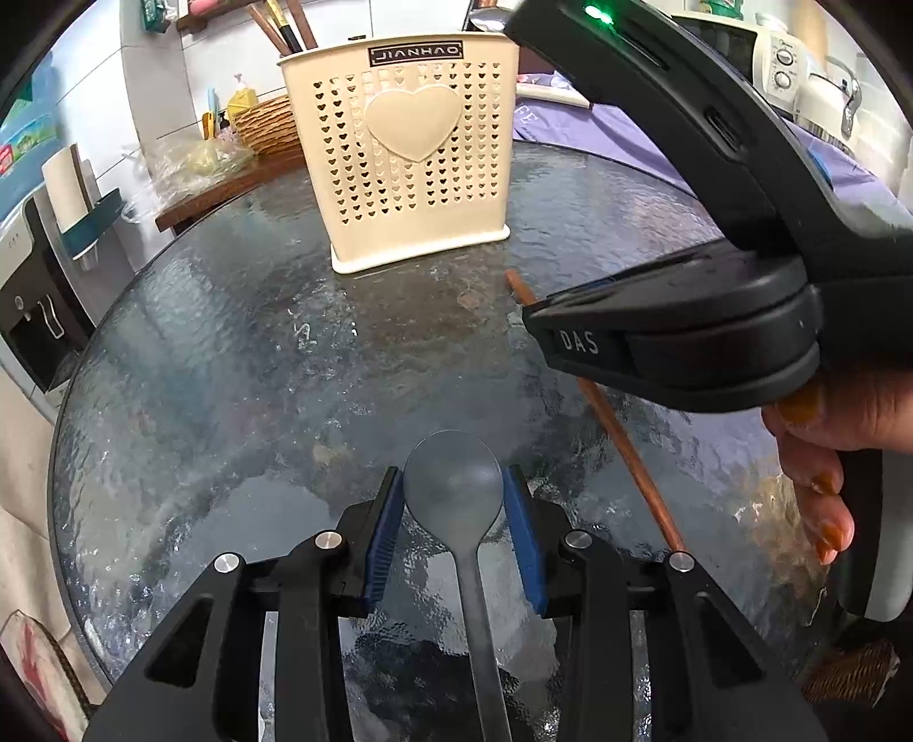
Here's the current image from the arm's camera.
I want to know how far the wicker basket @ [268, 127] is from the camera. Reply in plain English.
Depth: 0.507 m.
